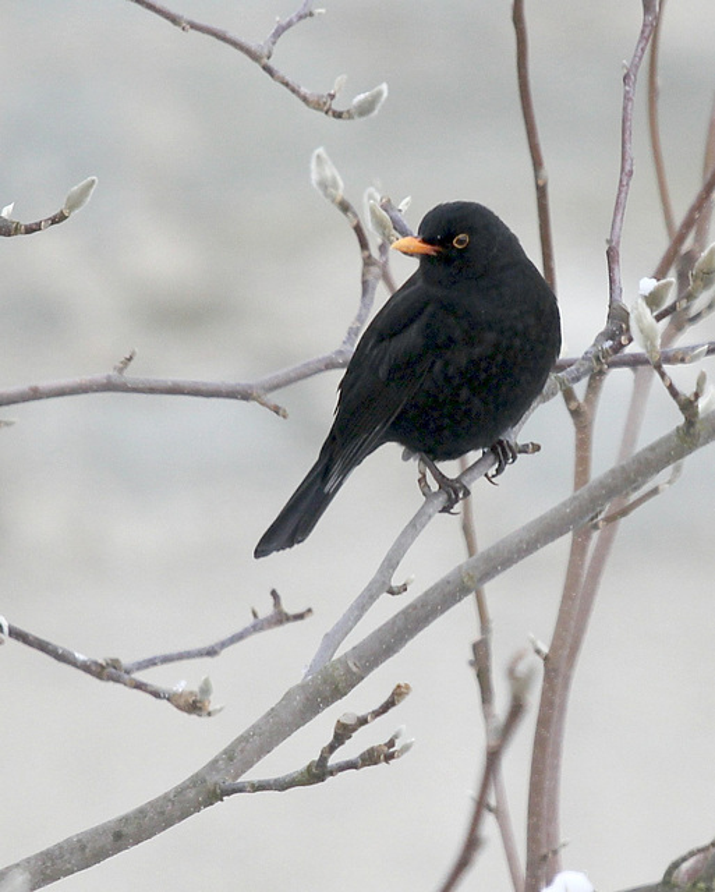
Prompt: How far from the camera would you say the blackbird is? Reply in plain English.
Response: 95.9 centimeters.

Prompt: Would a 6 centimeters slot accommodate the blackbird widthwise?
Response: no

